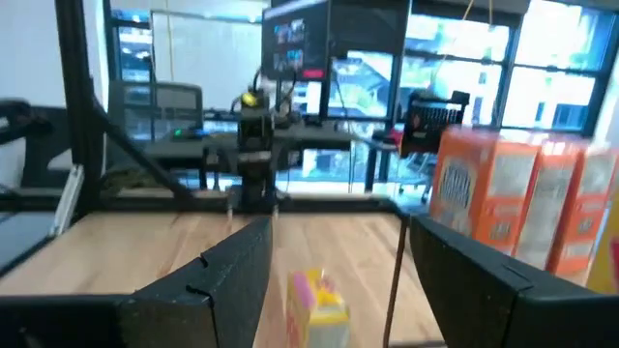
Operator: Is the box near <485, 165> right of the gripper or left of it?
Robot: right
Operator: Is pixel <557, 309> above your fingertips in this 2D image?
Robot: no
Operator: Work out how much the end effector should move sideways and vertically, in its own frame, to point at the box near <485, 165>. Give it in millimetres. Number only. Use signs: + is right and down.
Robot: 122, 24
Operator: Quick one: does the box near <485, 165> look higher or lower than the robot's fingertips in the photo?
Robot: higher
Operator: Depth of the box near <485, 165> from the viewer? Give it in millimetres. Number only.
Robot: 246
